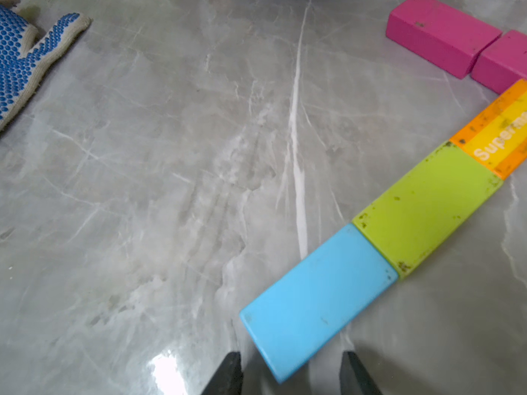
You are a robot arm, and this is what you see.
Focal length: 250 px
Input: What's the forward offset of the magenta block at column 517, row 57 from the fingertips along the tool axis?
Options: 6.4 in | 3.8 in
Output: 3.8 in
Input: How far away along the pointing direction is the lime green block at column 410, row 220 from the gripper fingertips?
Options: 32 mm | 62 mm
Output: 32 mm
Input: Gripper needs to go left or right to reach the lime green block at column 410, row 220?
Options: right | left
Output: right
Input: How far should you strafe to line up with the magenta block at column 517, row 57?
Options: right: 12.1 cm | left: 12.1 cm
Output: right: 12.1 cm
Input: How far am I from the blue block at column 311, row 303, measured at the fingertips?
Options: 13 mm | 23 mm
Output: 23 mm
